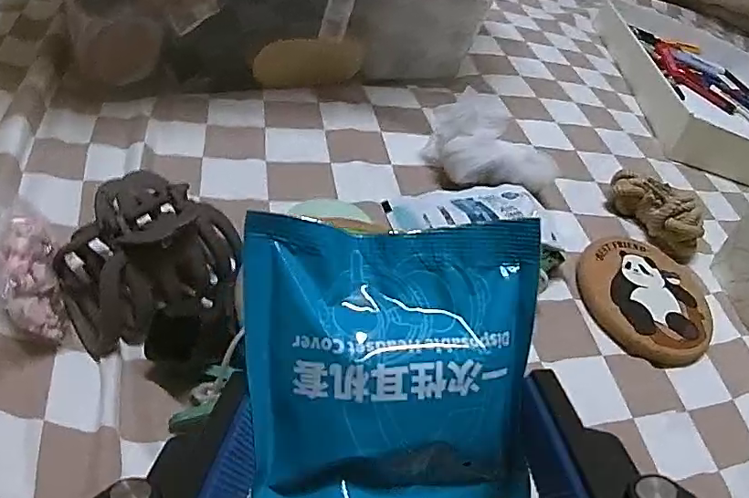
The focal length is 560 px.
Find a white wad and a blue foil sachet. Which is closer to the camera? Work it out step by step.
White wad: at (490, 154), depth ~ 33.2 cm
Blue foil sachet: at (389, 364), depth ~ 10.6 cm
Comparison: 10.6 < 33.2
Closer: blue foil sachet
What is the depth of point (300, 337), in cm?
10.5
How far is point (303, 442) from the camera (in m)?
0.10
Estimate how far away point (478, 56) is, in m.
0.51
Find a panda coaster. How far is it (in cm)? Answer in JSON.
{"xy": [659, 291], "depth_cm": 31.0}
